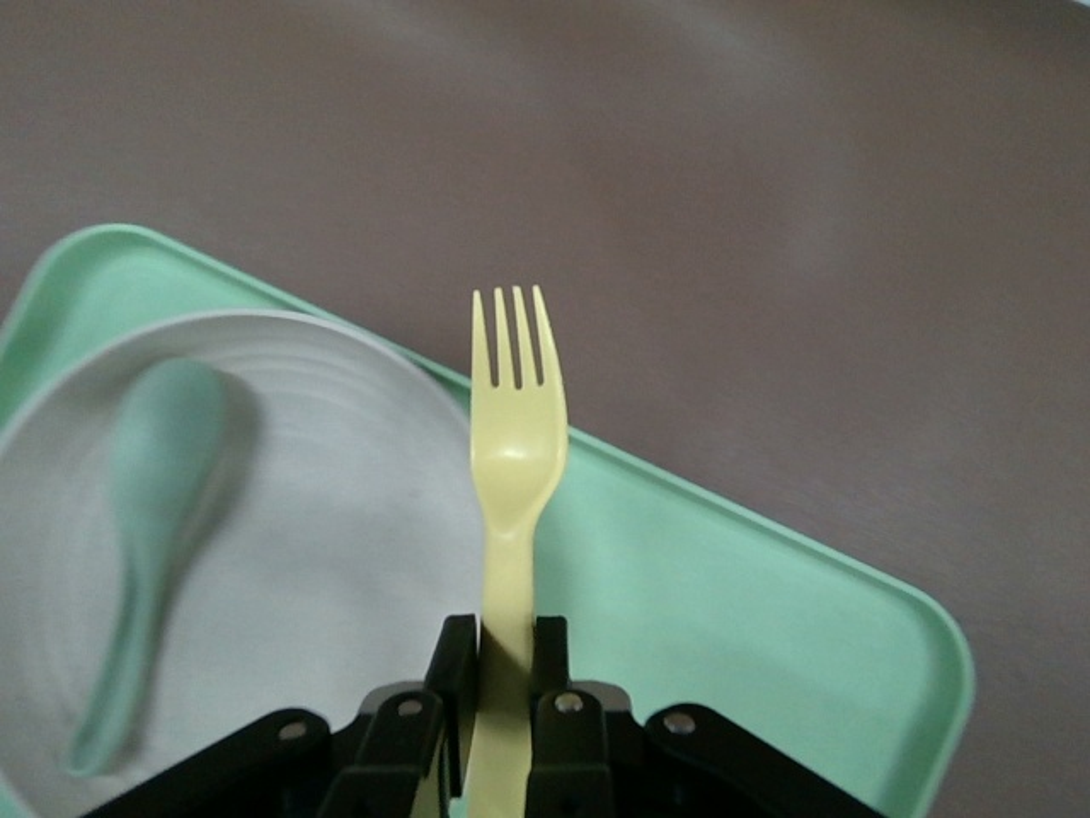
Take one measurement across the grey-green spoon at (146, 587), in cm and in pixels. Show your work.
Real size ~ 13.8 cm
Edge pixels: (125, 742), (179, 361)
Size in pixels = sqrt((179 - 125)**2 + (742 - 361)**2) = 385 px
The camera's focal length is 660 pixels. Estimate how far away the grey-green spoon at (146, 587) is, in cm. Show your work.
Depth = focal length * real size / size in pixels = 660 * 13.8 / 385 = 23.7 cm
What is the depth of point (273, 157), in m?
0.261
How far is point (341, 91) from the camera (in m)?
0.263
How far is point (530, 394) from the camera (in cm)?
17.9
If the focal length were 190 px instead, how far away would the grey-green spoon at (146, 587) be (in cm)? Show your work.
Depth = focal length * real size / size in pixels = 190 * 13.8 / 385 = 6.8 cm
